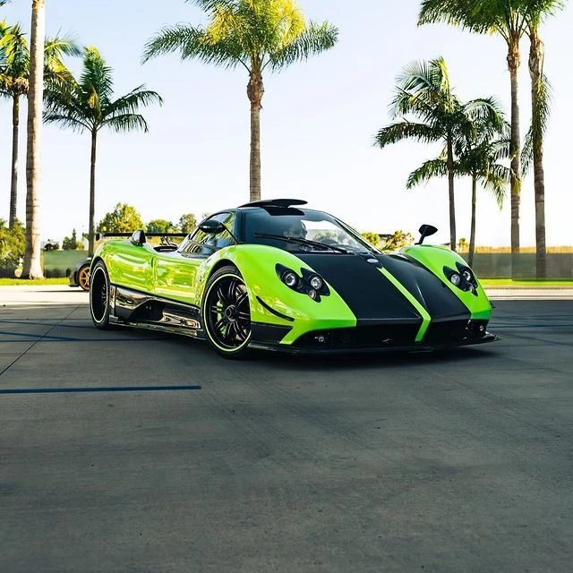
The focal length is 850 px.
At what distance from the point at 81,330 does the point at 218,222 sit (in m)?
3.07

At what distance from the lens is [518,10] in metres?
33.7

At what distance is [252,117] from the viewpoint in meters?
30.5

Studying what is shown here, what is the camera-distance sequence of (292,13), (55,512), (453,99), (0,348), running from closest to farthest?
(55,512) < (0,348) < (292,13) < (453,99)

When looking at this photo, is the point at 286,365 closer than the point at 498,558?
No

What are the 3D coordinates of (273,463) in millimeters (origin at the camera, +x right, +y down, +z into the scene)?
(-57, 777, 3721)

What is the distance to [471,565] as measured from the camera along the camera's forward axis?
252 cm

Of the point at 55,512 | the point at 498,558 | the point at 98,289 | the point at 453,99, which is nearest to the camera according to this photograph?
the point at 498,558

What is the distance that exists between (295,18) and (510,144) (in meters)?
11.2

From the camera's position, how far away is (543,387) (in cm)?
574

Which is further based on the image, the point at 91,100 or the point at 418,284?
the point at 91,100

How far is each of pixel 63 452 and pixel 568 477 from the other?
7.36ft

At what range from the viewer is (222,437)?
424 centimetres

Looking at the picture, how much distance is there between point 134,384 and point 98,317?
14.0 ft

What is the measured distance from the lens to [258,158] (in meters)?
29.8

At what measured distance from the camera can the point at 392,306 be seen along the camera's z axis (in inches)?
261

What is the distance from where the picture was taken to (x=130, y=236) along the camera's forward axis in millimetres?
10031

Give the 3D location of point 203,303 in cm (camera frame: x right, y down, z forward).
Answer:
(-72, 14, 737)

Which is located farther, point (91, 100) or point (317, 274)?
point (91, 100)

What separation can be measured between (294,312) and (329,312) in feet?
0.87

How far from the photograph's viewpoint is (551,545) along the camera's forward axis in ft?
8.78

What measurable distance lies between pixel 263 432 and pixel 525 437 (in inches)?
51.9

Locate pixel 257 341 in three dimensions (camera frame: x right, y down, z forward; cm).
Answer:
(-23, 44, 670)
